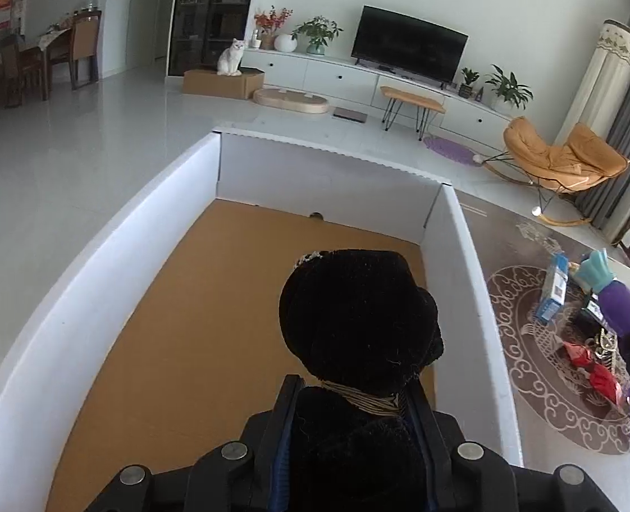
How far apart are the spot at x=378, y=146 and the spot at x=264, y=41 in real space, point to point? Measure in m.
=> About 1.5m apart.
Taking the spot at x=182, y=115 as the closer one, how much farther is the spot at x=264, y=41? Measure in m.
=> Just about 0.4m.
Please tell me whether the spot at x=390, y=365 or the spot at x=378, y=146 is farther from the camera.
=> The spot at x=378, y=146 is further.
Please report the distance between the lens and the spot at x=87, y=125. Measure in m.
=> Estimated at 2.1m.
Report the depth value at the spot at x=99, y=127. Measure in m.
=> 2.0m or so.
